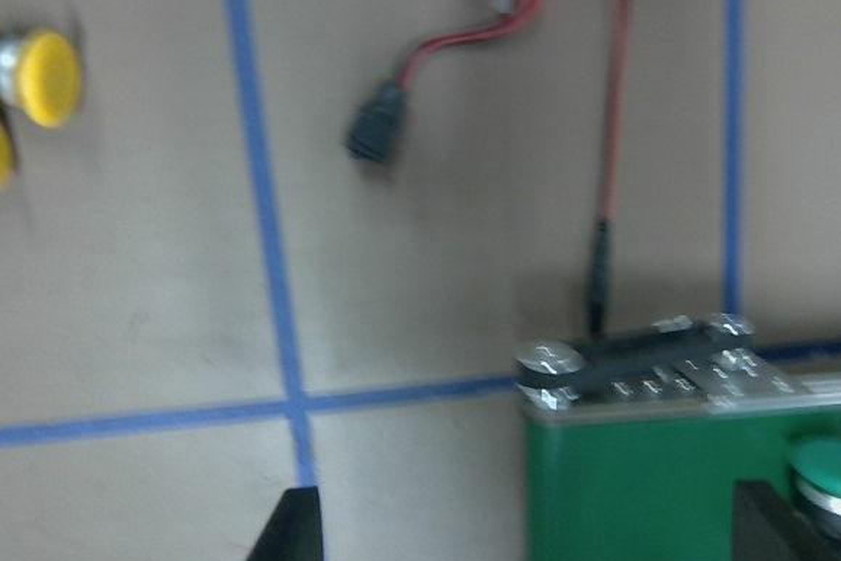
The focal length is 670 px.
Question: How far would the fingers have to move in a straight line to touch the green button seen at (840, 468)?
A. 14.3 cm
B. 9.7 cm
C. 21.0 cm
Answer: C.

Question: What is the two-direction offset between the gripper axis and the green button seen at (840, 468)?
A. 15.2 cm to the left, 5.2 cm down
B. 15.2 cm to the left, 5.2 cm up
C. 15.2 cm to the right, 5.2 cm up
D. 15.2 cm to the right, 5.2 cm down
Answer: D.

